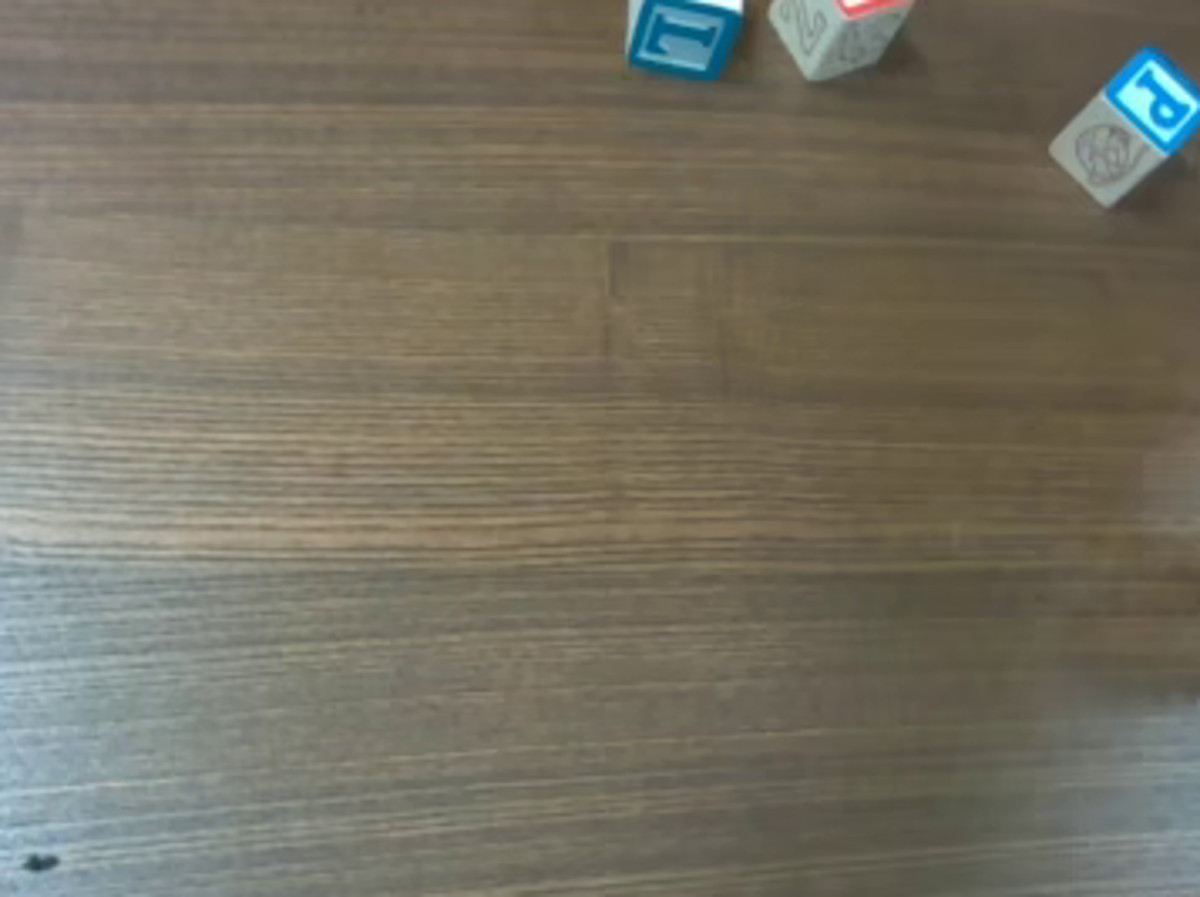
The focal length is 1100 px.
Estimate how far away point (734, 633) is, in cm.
30.6
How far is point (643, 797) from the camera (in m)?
0.29
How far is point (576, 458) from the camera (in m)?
0.31
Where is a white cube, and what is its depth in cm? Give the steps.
Location: (848, 25)
Opposite edges: (774, 26), (899, 26)
Apparent size = 899 - 774 = 125 px
Physical size ≈ 4.0 cm
Distance = focal length · physical size / apparent size = 1100 · 4.0 / 125 = 35.2 cm
